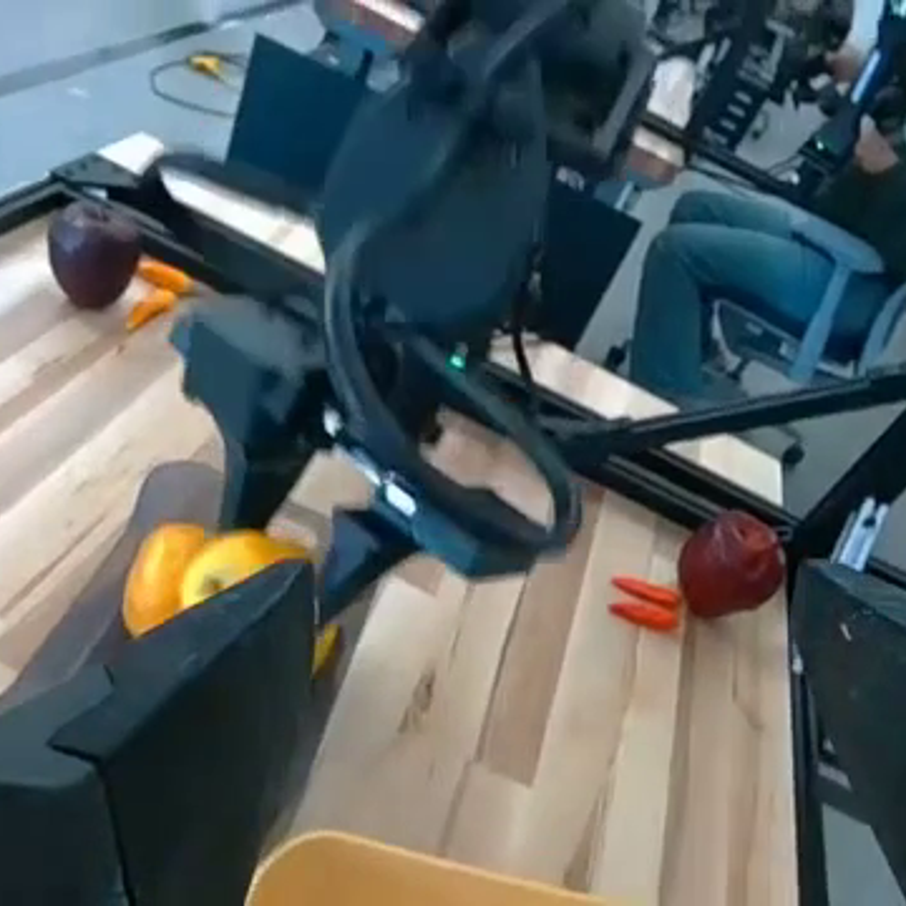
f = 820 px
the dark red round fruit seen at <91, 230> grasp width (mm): 64
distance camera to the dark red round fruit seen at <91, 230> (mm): 598
